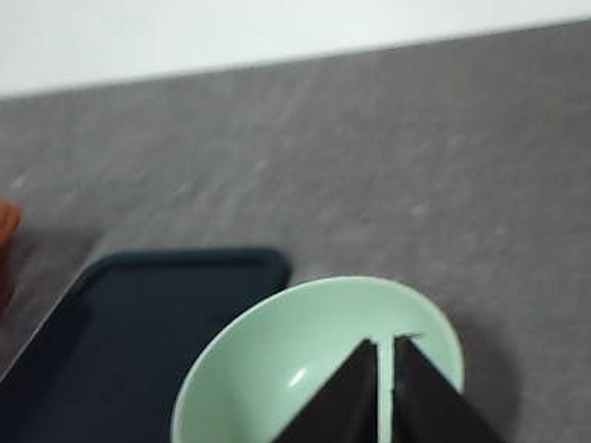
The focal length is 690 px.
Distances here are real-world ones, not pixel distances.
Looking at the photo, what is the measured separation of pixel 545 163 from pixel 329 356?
0.722 ft

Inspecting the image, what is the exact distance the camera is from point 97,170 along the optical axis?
2.214 ft

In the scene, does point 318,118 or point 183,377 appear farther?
point 318,118

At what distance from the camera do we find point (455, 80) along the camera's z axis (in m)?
0.615

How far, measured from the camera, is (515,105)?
554mm

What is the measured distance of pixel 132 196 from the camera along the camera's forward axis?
0.617 meters

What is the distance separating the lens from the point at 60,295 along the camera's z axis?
1.753 feet

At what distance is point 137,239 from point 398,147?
0.218m

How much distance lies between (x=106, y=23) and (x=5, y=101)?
18.2cm

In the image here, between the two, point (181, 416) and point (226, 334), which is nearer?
point (181, 416)

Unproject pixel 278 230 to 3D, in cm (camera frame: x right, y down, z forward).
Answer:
(-1.2, 0.7, 51.6)

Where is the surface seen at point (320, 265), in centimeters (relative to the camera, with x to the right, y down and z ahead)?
(1.7, 3.0, 47.0)

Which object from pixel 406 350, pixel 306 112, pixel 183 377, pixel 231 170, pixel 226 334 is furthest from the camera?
pixel 306 112

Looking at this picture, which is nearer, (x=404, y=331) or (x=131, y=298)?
(x=404, y=331)

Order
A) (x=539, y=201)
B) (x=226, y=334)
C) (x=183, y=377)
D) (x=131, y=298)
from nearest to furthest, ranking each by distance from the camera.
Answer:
(x=226, y=334) < (x=183, y=377) < (x=539, y=201) < (x=131, y=298)

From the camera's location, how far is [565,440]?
31.9 cm

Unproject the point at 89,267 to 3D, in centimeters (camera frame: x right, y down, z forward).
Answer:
(-14.9, 3.3, 53.6)

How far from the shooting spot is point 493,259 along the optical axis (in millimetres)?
425

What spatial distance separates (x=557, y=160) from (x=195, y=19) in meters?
0.440

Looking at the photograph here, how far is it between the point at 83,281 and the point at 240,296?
12.9 centimetres

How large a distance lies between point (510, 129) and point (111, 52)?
48.9 centimetres

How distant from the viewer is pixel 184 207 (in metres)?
0.579

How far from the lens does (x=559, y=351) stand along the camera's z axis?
357 millimetres
